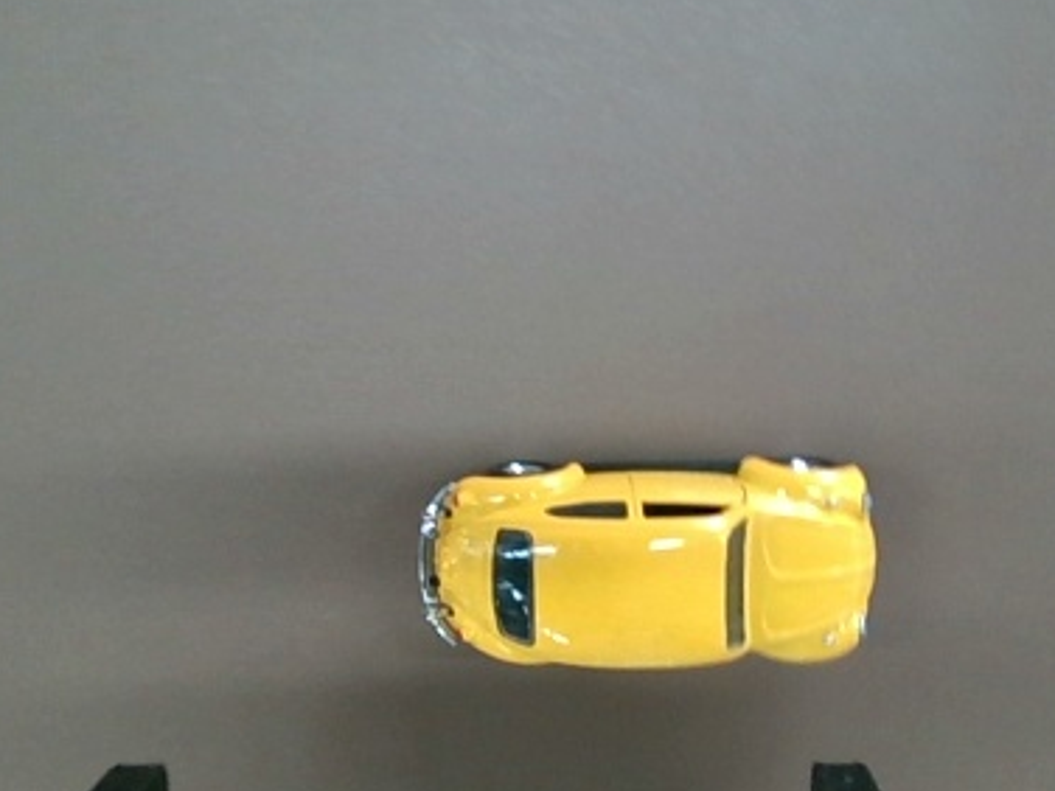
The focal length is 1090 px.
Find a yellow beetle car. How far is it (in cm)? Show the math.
Pixel: (582, 562)
Edges: (645, 468), (648, 667)
Span in the image = sqrt((648 - 645)^2 + (667 - 468)^2) = 199 px
Real span: about 4.5 cm
Distance = focal length * real span / span in the image = 1090 * 4.5 / 199 = 24.6 cm
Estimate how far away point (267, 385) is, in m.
0.27
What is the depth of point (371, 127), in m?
0.26
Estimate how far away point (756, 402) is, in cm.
26.9
